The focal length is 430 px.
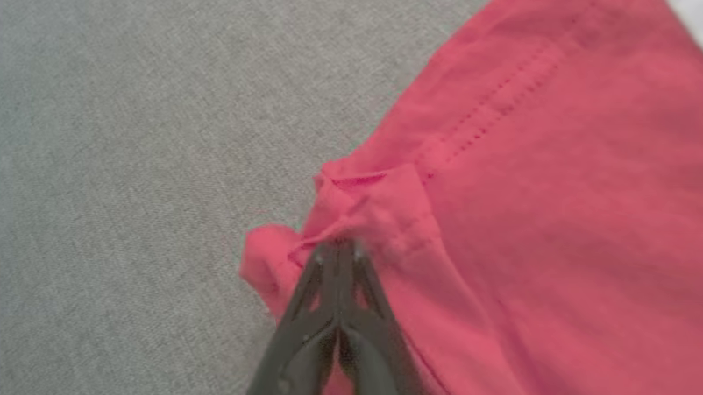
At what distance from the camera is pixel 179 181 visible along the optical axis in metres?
0.17

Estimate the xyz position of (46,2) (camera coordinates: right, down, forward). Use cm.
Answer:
(-16.6, -10.7, 22.9)

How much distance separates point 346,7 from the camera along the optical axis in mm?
188

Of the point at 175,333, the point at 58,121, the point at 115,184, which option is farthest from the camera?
the point at 58,121

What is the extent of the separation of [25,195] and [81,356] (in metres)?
0.08

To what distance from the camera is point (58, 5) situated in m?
0.23

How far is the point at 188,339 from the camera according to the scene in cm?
14.2

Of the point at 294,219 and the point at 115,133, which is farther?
the point at 115,133

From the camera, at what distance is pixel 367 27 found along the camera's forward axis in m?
0.18

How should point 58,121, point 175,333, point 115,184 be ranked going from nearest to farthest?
point 175,333 < point 115,184 < point 58,121

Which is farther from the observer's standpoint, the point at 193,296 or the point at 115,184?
the point at 115,184

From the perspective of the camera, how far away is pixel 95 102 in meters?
0.19

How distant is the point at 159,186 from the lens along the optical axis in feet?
0.55

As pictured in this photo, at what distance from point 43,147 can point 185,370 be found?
0.419 ft

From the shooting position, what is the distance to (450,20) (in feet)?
0.58

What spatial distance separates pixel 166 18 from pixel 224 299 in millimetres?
140

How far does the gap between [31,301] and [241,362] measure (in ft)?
0.32

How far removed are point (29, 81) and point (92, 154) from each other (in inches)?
2.71

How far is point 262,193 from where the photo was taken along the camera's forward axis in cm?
15.7

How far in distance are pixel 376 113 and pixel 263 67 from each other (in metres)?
0.05

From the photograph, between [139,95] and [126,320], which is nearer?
[126,320]

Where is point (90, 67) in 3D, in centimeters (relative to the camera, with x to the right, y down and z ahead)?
(-12.4, -6.2, 20.1)

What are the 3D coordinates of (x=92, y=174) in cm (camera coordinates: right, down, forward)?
(-10.9, -1.0, 17.7)
